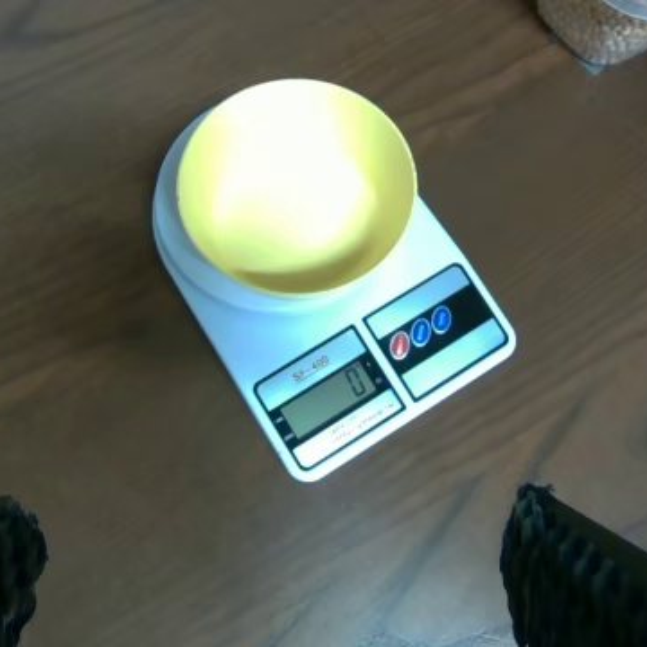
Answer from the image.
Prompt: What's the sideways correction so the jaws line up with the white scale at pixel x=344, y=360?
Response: 0.039 metres to the right to line up with the white scale at pixel x=344, y=360.

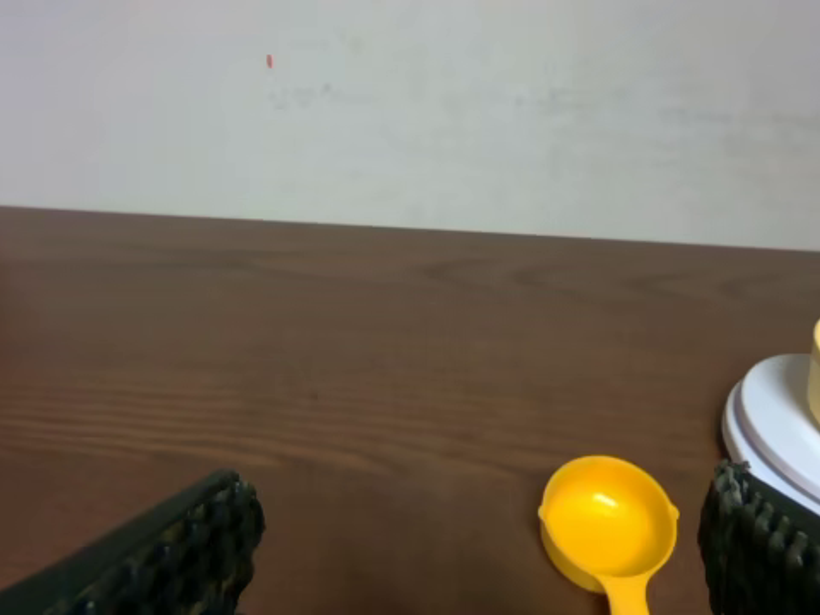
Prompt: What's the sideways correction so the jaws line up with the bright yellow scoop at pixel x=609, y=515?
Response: 0.064 metres to the right to line up with the bright yellow scoop at pixel x=609, y=515.

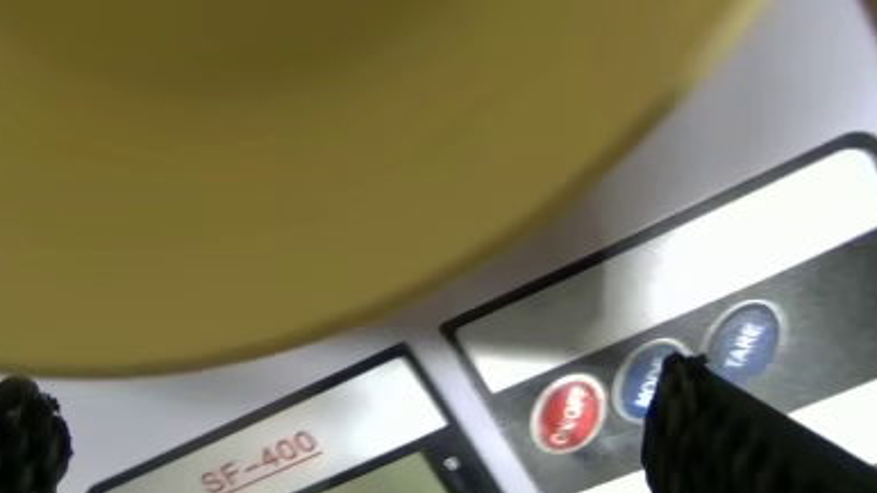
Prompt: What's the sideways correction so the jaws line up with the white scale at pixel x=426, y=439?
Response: 0.013 metres to the right to line up with the white scale at pixel x=426, y=439.

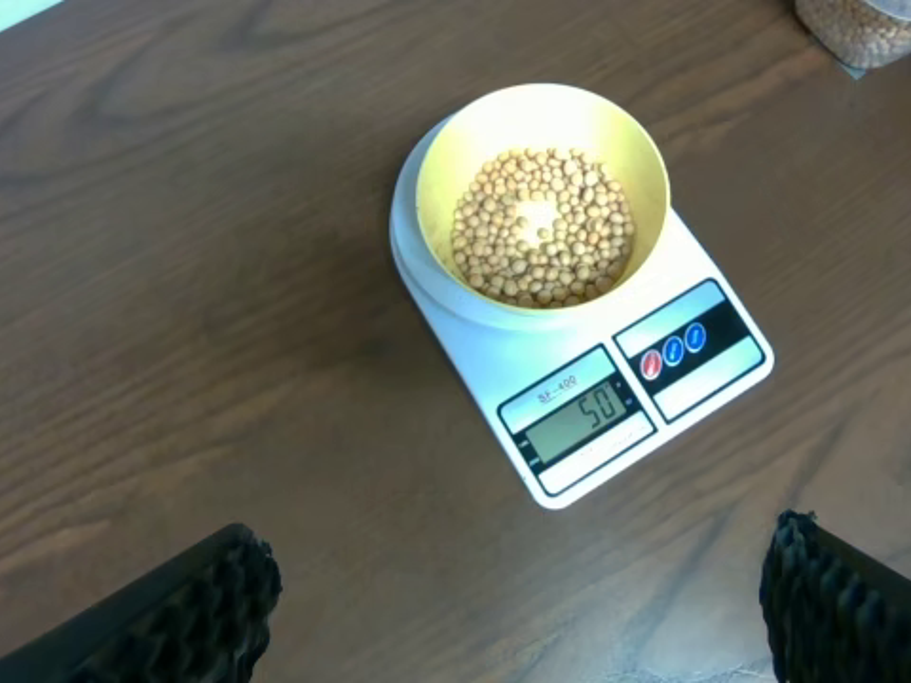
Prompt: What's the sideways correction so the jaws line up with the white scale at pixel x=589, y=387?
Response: 0.036 metres to the right to line up with the white scale at pixel x=589, y=387.

